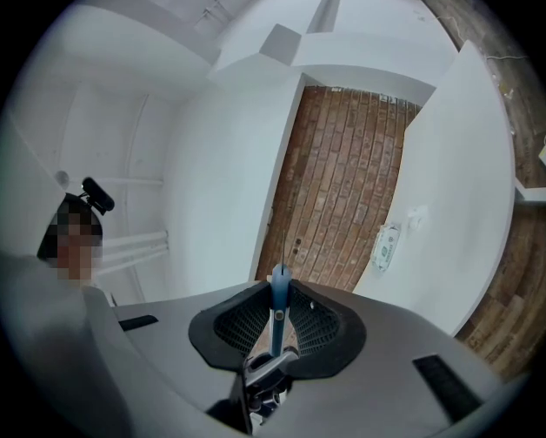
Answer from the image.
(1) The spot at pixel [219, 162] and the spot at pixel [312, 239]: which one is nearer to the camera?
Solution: the spot at pixel [312, 239]
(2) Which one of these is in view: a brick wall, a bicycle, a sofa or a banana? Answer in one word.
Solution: Brick
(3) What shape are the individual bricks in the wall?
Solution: Long, narrow rectangles
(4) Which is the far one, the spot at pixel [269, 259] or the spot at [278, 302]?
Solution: the spot at pixel [269, 259]
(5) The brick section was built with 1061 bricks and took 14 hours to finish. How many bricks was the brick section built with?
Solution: 1061 bricks
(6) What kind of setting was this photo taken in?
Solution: It was taken indoors, in a room with white surfaces and an area of brick.
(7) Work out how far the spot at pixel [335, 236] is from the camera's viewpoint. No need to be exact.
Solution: 71cm
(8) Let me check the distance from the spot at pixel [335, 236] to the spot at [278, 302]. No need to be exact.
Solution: 70cm
